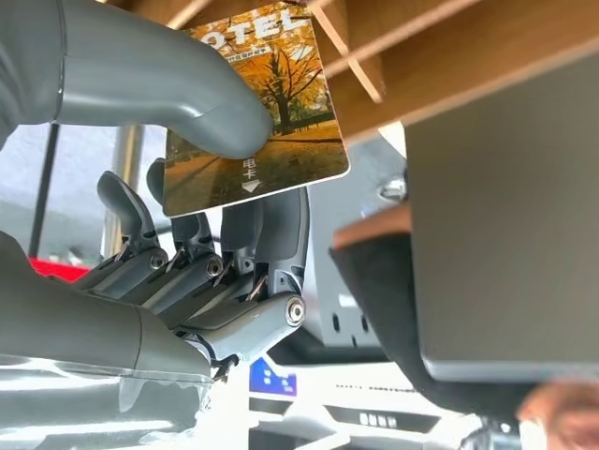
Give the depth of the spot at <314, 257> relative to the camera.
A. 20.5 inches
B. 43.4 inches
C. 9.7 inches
B. 43.4 inches

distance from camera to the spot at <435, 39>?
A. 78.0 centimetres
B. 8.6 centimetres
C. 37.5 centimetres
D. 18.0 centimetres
D. 18.0 centimetres

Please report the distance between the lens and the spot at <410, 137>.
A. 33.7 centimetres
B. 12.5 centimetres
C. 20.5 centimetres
C. 20.5 centimetres

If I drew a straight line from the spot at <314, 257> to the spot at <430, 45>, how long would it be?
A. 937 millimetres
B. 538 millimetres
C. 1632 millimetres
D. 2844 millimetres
A. 937 millimetres

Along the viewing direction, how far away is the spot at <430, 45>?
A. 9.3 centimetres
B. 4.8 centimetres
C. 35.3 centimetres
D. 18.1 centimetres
D. 18.1 centimetres

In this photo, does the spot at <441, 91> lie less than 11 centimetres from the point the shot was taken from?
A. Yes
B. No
B. No

